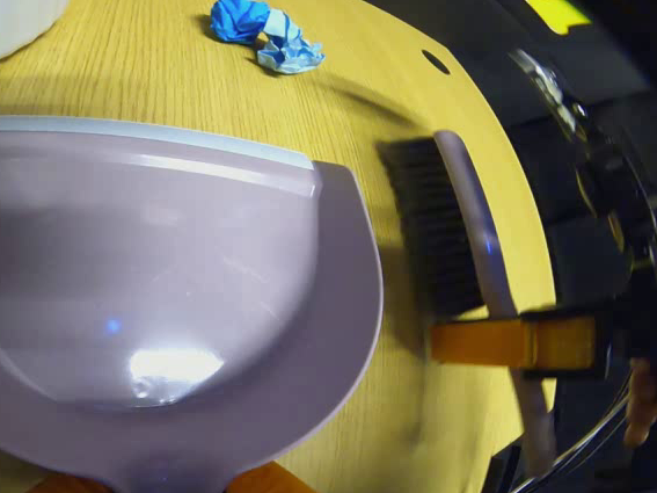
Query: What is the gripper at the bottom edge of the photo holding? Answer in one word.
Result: Dustpan
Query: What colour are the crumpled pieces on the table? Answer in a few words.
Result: Dark and light blue
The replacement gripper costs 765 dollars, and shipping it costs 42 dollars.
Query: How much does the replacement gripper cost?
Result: The replacement gripper costs 765 dollars.
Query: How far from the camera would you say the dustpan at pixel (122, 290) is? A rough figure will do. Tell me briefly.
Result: About 13 centimetres from the camera.
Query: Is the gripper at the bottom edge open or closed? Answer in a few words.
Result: Closed around a handle
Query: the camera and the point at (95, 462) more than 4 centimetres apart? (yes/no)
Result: yes
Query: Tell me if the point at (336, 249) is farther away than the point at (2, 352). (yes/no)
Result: yes
